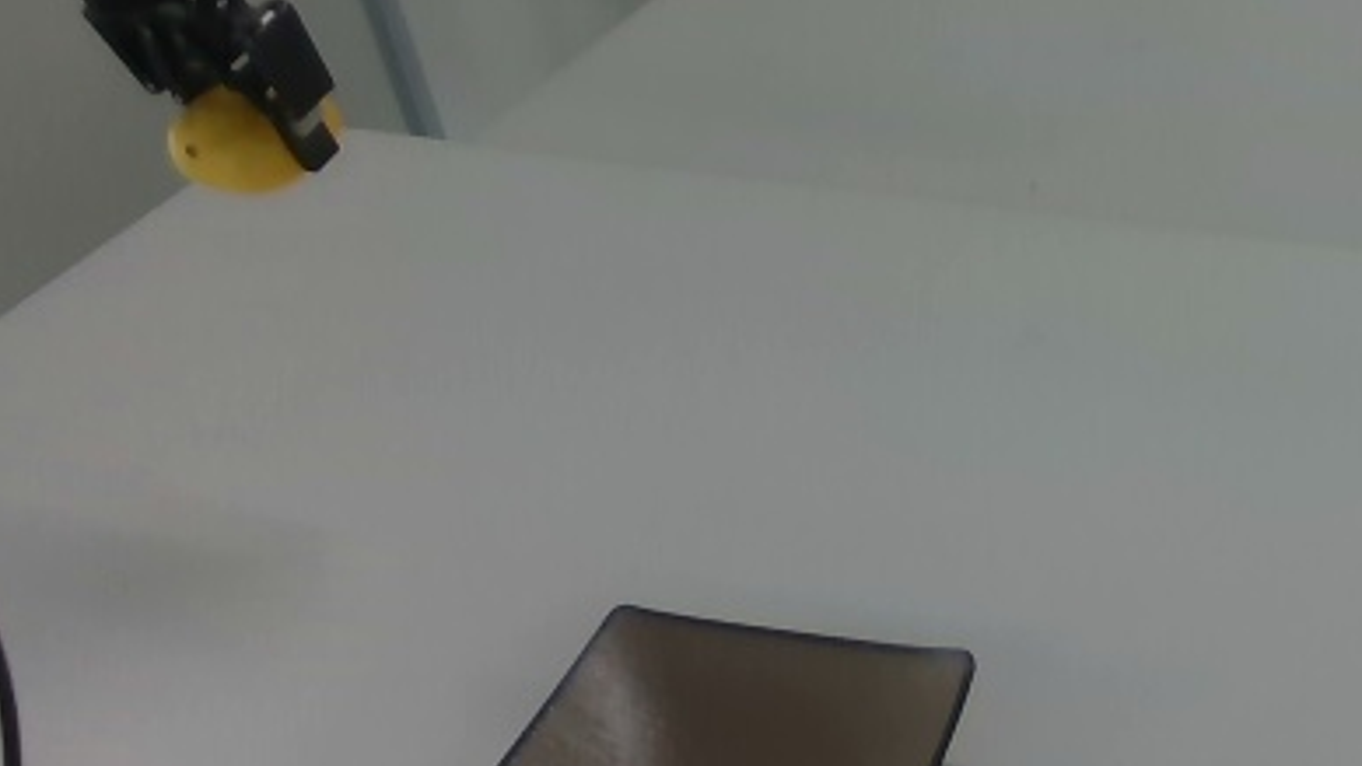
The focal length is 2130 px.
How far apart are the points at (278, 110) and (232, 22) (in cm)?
5.3
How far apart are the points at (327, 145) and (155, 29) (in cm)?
10.1
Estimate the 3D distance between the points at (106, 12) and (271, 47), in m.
0.08
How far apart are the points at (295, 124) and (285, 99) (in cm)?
2.9
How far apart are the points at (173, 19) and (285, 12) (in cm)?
6.5
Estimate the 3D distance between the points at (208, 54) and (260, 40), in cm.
4.6
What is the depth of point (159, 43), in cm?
107.7
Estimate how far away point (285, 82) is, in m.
1.06
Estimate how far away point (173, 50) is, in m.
1.09
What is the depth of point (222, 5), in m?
1.05
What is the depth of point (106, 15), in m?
1.04
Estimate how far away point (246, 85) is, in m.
1.07
